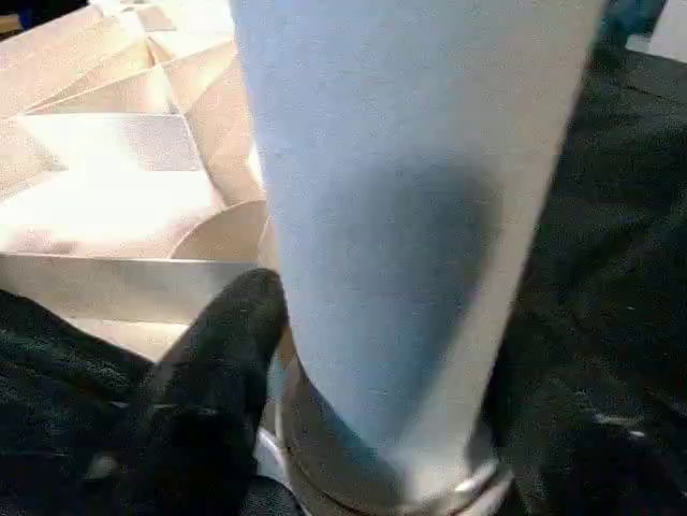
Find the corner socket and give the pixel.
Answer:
(428,474)

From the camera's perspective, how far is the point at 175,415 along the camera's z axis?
2.40 inches
